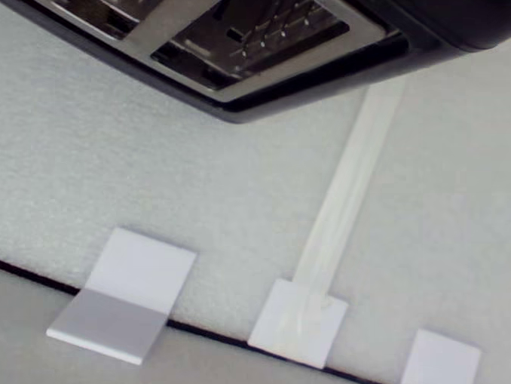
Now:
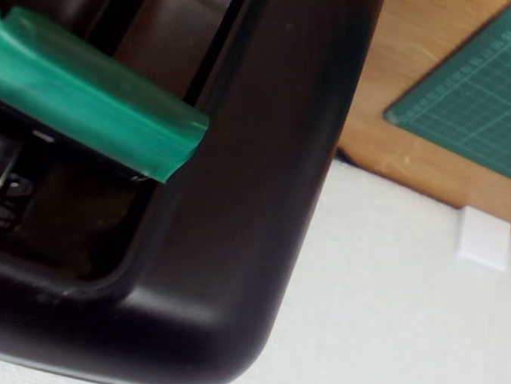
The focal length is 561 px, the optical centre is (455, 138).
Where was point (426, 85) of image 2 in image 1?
out of view
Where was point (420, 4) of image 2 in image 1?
out of view
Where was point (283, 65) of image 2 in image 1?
out of view
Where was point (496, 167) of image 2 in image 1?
out of view
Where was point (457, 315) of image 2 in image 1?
out of view
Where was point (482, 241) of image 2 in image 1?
out of view
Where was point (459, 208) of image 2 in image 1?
out of view
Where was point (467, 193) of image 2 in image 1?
out of view
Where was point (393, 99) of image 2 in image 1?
out of view
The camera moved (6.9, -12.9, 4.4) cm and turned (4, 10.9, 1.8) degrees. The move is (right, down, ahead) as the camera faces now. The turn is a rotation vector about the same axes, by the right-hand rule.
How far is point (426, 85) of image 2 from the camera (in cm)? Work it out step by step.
In image 1: out of view, so can't triangulate
Estimated depth: about 50.4 cm
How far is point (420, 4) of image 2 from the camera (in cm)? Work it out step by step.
In image 1: out of view, so can't triangulate
Estimated depth: about 42.2 cm
